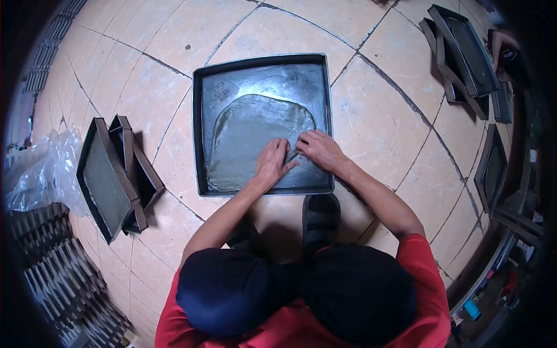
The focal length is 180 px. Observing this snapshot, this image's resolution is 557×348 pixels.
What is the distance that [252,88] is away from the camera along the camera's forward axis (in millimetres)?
495

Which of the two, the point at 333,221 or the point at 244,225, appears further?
the point at 244,225

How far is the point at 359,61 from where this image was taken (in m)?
0.46

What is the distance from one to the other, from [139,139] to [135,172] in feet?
0.49

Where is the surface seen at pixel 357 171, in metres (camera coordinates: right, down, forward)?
(0.193, -0.008, 0.405)

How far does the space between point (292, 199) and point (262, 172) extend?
6.25 inches

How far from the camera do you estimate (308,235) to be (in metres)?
0.52

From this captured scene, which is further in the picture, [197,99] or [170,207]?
[170,207]

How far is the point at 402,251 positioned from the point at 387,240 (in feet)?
1.27

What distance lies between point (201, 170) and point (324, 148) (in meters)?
0.39

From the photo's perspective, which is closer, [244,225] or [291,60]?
[291,60]

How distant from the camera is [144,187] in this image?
1.724 feet

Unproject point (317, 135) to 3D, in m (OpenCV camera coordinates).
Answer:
(0.100, -0.100, 0.443)

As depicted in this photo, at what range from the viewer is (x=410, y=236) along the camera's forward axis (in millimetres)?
266

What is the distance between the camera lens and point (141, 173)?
1.671ft

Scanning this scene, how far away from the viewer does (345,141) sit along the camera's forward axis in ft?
1.68

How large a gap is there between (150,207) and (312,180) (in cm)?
66.3

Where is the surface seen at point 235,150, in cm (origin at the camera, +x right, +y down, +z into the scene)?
(-13.0, -7.4, 53.3)

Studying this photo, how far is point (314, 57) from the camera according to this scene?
1.512 feet

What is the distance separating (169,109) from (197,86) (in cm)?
14.7

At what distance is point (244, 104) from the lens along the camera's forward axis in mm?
502
